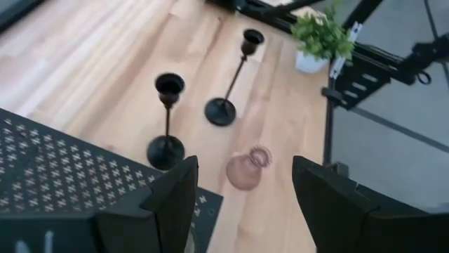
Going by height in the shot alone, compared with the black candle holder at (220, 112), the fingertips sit lower.
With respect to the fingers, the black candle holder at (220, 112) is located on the left.
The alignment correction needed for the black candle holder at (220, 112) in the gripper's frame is 2 centimetres to the left and 8 centimetres down.
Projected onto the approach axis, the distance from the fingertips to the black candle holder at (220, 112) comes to 37 centimetres.
